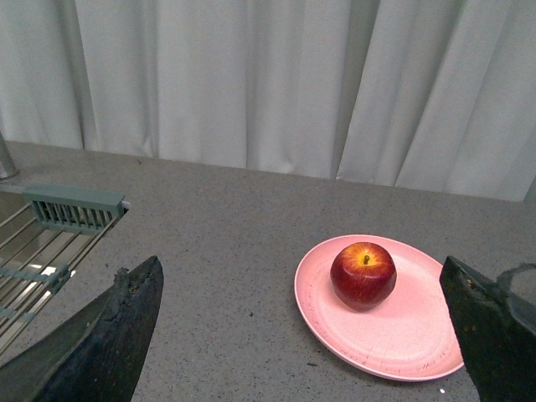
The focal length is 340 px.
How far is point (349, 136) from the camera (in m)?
0.660
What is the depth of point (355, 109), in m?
0.625
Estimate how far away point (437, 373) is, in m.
0.349
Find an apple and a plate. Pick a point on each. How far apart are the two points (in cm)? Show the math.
Apple: pixel (363, 271), depth ≈ 39.8 cm
Plate: pixel (403, 341), depth ≈ 39.8 cm
Gap across the image ≈ 9.6 cm
Depth gap = 39.8 - 39.8 = 0.0 cm
Distance = √(gap across the image² + depth gap²) = √(9.6² + 0.0²) = 9.6 cm
